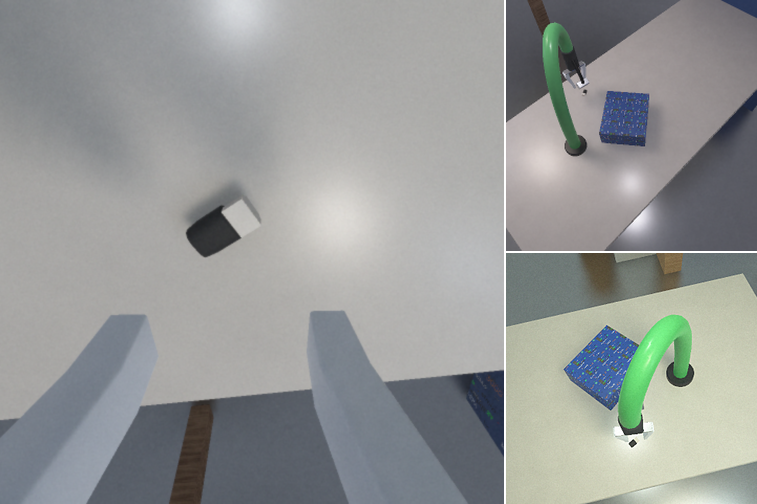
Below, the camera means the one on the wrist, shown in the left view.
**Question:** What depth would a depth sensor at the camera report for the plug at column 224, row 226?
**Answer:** 132 millimetres

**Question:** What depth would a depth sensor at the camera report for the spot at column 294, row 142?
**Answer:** 127 millimetres

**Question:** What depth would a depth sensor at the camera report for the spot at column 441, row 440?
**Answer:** 1375 millimetres

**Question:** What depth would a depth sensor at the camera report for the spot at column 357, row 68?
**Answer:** 113 millimetres

